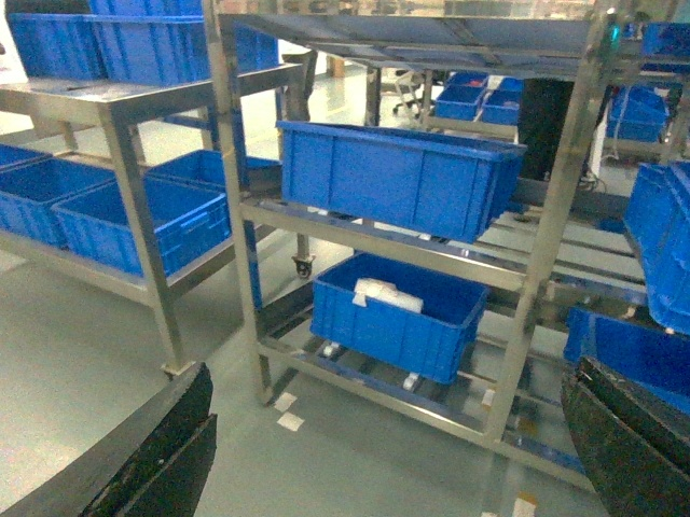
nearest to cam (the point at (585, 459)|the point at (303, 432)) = point at (585, 459)
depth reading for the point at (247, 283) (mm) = 1100
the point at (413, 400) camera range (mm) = 1035
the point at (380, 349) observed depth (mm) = 1139
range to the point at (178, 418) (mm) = 83
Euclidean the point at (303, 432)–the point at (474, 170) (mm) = 876
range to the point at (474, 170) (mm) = 777
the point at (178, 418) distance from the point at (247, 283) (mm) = 1045
